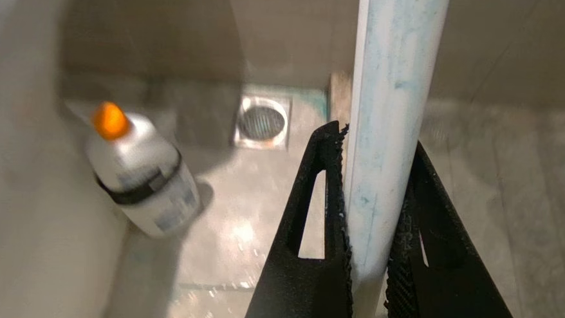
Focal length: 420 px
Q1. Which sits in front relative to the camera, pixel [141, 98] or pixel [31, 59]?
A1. pixel [31, 59]

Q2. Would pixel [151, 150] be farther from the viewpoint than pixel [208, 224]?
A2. no

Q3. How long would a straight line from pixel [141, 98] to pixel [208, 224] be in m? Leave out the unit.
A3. 0.27

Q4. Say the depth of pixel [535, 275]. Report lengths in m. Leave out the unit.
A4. 0.58

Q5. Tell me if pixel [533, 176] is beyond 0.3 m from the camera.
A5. yes

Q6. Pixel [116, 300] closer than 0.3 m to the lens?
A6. no

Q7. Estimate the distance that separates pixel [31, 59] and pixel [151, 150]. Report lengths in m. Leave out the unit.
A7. 0.15

